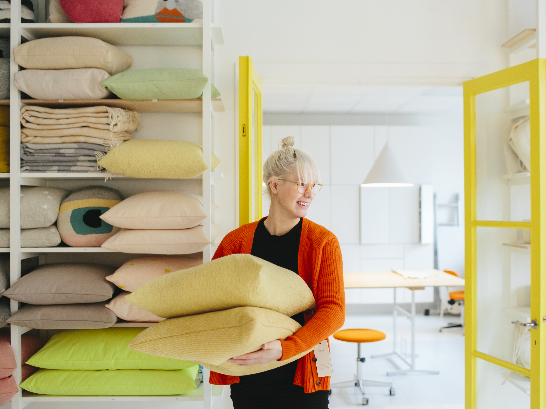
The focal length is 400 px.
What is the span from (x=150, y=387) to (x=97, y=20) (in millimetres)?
1730

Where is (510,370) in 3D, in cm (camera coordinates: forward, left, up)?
(199, -120, -84)

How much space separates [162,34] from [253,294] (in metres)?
1.53

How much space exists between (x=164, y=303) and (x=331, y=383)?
103 inches

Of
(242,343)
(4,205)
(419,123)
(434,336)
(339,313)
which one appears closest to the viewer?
(242,343)

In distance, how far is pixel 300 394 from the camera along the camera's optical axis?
1303 mm

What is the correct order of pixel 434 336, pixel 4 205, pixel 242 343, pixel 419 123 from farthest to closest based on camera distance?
pixel 419 123
pixel 434 336
pixel 4 205
pixel 242 343

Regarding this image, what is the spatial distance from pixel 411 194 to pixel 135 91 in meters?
4.39

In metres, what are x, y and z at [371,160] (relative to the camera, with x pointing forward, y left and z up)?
(5.38, -1.33, 0.59)

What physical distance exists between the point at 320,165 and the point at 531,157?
3.67 meters

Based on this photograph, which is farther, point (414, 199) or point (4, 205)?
point (414, 199)

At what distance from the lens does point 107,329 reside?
1980 mm

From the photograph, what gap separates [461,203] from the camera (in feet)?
19.4

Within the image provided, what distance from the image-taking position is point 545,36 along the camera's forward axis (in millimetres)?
1955

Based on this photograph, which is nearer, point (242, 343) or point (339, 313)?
point (242, 343)

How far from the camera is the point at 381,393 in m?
3.27

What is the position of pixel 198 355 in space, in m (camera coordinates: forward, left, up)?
(1.04, 0.19, -0.39)

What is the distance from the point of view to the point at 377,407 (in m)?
3.01

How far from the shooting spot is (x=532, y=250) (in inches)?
70.5

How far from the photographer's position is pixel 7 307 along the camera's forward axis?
183 centimetres

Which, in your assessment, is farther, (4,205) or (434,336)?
(434,336)

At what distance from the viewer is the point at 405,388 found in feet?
10.9

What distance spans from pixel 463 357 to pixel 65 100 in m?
4.11
